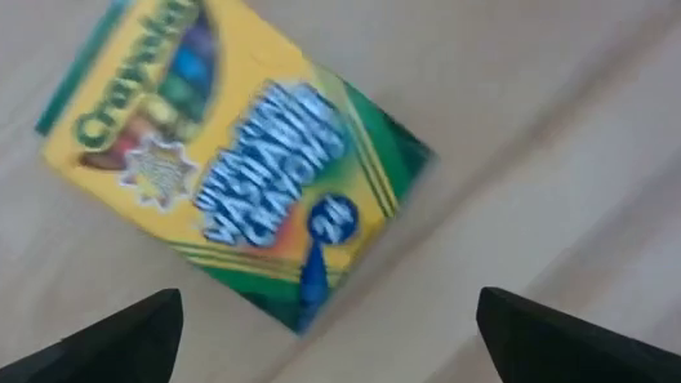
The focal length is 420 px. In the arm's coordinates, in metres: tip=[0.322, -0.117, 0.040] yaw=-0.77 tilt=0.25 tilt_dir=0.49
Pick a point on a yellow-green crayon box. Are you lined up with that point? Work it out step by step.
Yellow-green crayon box: pixel (218, 137)
Spot straight below the gripper: (322, 289)
Error right in the image ≈ -0.031 m
Error up in the image ≈ 0.046 m
Image right, in the arm's axes = (cos(yaw), sin(yaw)) = (cos(-0.77), sin(-0.77)) = (0.718, -0.696)
Image up, in the arm's axes = (-sin(yaw), cos(yaw)) = (0.696, 0.718)
Move = error right × image right + error up × image up = -0.031 × (0.718, -0.696) + 0.046 × (0.696, 0.718) = (0.010, 0.055) m
Target = tip + move = (0.322, -0.117) + (0.010, 0.055) = (0.332, -0.062) m
Distance to move = √(0.010² + 0.055²) = 0.056 m
Lined up (within 0.02 m)? 0.056 ≥ 0.02, so no
